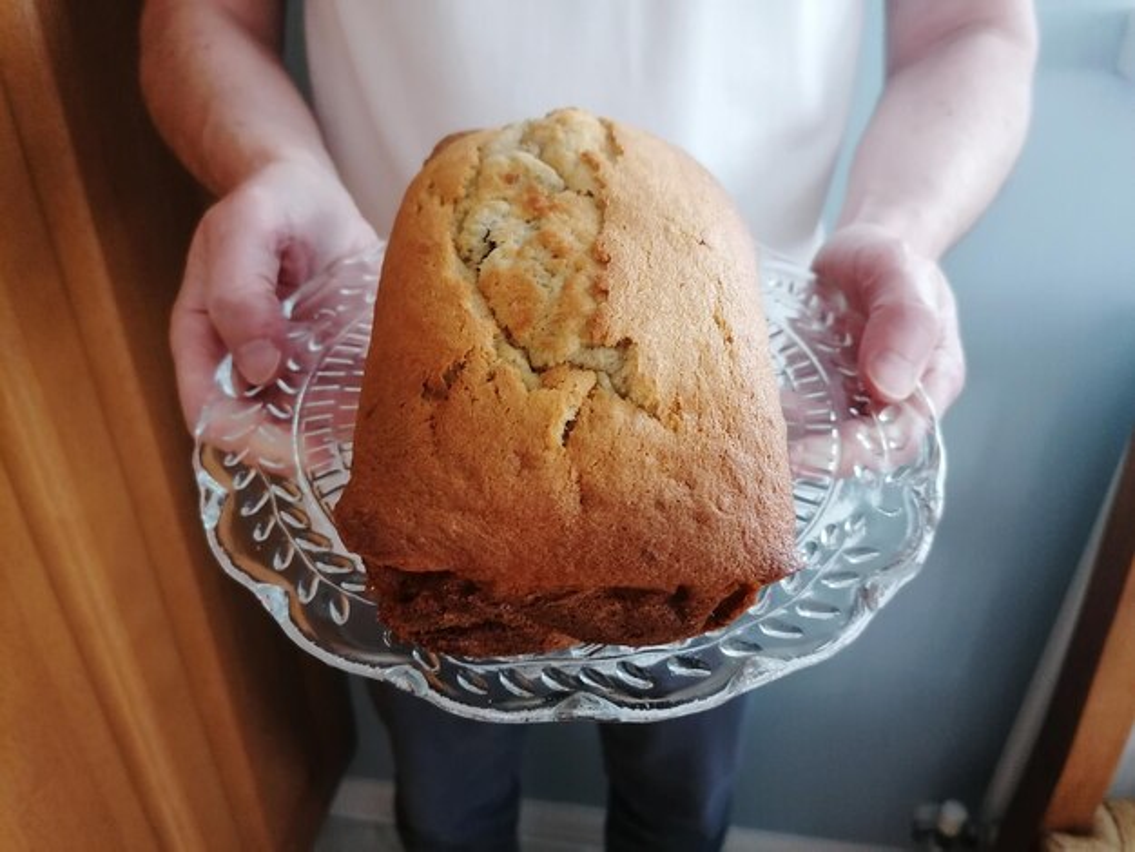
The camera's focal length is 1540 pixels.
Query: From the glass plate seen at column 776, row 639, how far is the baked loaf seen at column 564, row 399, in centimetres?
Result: The distance is about 12.0 centimetres.
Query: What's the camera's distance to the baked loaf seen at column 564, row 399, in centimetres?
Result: Around 54.5 centimetres.
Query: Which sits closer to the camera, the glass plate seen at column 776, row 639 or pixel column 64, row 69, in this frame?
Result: The glass plate seen at column 776, row 639, it seems.
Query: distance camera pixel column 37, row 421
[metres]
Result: It's 0.653 metres away.
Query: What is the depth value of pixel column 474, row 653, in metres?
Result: 0.561 metres or so.
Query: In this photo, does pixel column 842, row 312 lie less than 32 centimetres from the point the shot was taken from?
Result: No.
